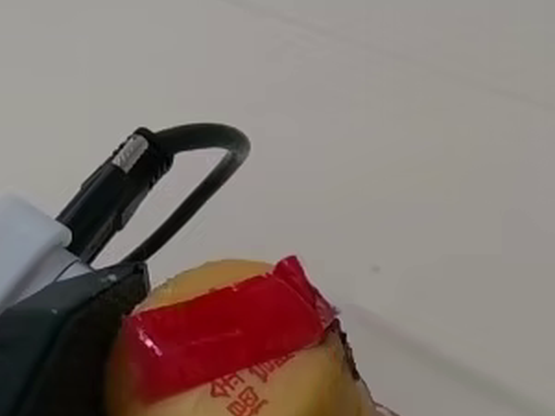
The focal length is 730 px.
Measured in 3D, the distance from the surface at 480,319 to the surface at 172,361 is 0.221 m.
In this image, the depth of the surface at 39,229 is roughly 0.124 m.
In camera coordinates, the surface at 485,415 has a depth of 0.257 m.
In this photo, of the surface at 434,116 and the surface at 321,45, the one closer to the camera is the surface at 434,116.
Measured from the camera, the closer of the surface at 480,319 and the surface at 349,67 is the surface at 480,319.
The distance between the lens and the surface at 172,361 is 0.085 m.
